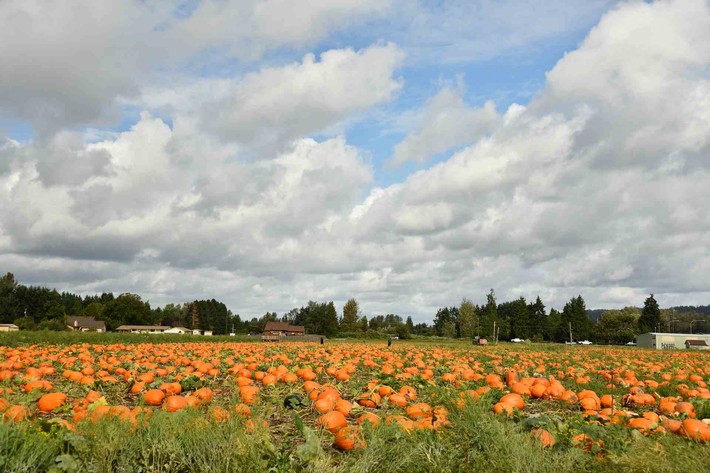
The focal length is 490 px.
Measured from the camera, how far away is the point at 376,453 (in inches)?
216

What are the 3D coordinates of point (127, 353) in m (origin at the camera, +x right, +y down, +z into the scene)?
(-7.77, 3.99, 16.75)

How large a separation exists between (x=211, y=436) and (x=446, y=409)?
3.19 m

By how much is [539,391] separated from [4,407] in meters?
7.89

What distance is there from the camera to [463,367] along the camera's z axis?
11.7 m

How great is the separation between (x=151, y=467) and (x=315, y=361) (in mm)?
8238

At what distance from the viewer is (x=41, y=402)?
23.9ft

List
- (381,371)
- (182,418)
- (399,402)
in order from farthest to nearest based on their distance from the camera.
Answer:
(381,371) → (399,402) → (182,418)

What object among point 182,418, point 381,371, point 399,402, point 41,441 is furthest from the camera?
point 381,371

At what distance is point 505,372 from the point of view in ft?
37.8

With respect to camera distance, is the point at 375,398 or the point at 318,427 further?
the point at 375,398

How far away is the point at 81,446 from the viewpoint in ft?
16.3

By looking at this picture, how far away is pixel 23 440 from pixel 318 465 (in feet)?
9.50

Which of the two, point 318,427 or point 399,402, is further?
point 399,402

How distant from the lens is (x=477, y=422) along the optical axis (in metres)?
5.92

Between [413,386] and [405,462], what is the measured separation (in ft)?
13.4

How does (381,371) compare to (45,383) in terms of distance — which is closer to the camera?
(45,383)

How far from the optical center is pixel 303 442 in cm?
609

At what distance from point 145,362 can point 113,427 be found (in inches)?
304

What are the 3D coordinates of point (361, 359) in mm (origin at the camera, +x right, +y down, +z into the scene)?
(175, 3533, 14078)

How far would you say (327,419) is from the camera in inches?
248

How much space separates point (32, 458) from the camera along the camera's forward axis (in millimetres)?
4539

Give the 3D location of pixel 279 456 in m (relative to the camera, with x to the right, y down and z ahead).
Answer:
(-0.83, 2.41, 5.37)
